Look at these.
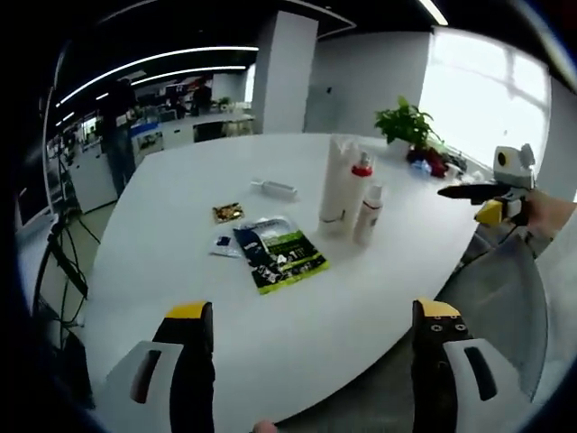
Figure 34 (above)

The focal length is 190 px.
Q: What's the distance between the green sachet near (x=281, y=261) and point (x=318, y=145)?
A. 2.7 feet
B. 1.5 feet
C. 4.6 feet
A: A
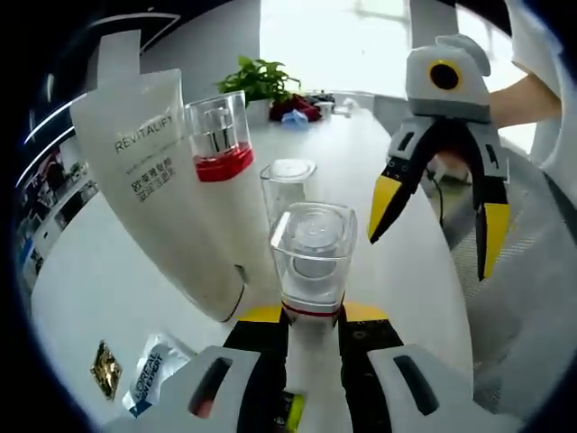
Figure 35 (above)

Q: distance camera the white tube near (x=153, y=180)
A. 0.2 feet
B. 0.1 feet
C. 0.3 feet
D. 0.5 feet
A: A
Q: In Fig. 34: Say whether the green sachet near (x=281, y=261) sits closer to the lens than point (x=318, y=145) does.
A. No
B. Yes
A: B
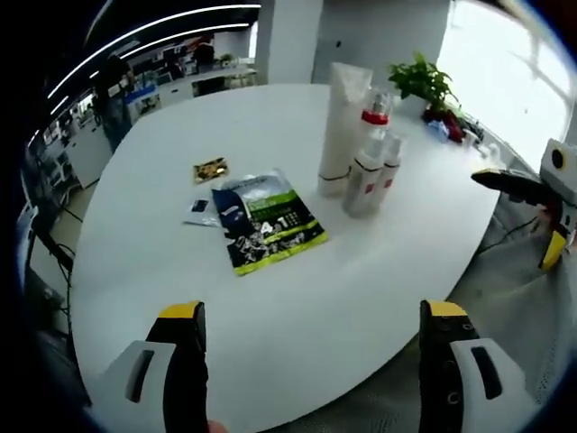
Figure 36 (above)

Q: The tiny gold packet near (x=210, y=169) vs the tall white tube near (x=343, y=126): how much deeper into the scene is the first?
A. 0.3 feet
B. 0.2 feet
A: A
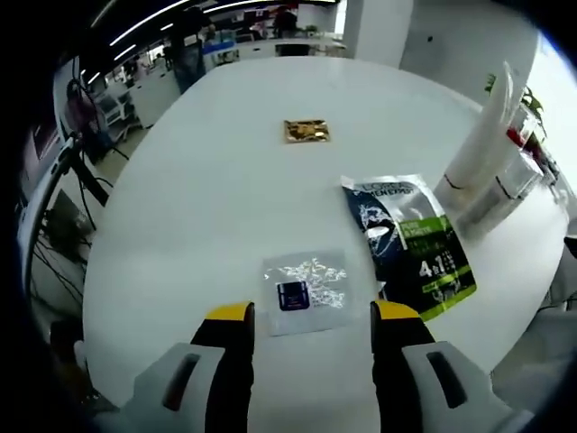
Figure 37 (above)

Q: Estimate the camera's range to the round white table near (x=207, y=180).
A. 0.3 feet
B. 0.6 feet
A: B
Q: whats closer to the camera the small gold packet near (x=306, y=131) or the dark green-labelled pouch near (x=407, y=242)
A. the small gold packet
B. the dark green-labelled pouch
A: B
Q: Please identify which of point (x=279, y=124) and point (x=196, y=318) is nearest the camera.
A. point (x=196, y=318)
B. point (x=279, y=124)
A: A
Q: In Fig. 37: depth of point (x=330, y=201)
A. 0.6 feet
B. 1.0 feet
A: A
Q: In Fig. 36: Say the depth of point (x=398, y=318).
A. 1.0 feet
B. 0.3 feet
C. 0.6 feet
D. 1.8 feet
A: C
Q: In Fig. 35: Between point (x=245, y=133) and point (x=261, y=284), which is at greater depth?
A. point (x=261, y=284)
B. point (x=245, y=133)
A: A
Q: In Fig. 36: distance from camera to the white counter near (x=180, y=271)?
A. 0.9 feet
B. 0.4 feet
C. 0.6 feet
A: C
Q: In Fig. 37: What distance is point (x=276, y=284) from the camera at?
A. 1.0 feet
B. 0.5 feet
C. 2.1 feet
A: B
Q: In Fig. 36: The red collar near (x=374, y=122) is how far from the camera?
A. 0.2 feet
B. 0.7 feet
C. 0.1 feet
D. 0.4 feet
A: B
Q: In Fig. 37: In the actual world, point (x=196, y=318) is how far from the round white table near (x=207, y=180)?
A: 0.5 feet.
